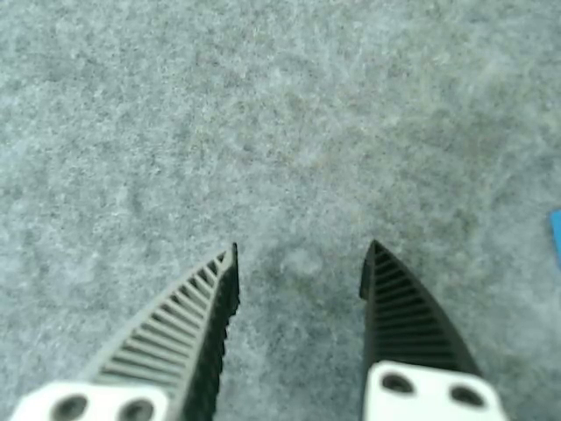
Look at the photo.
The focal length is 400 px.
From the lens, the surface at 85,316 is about 12.6 cm away.
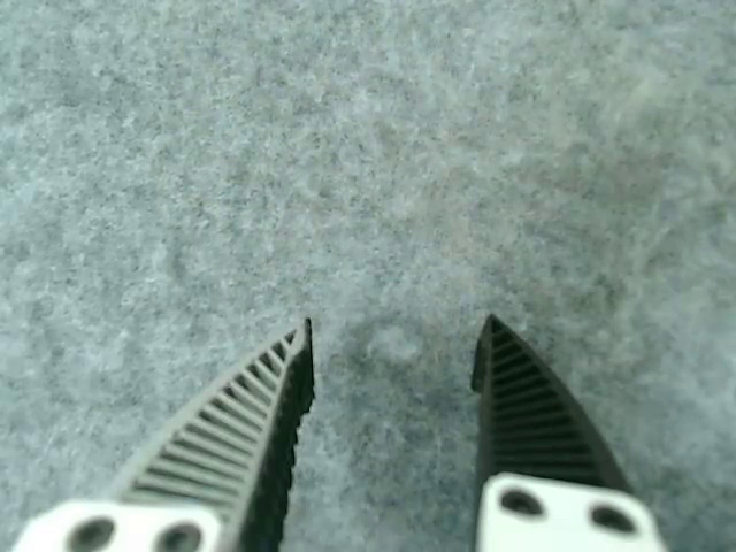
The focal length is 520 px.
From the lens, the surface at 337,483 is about 13.2 cm away.
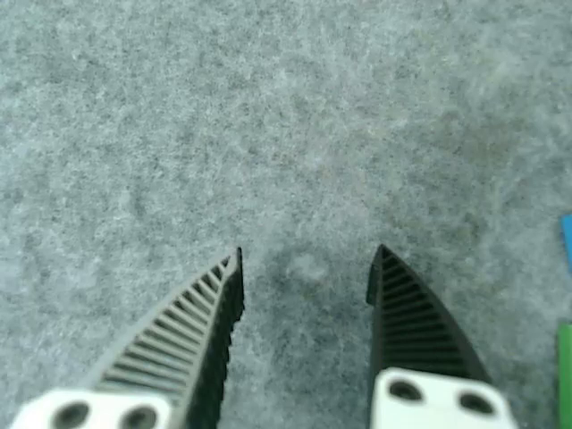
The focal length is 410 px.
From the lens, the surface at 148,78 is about 13.8 cm away.
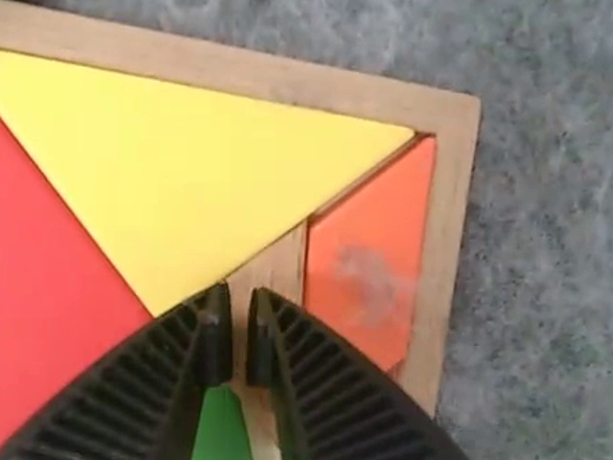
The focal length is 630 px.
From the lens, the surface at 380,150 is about 14.3 cm away.
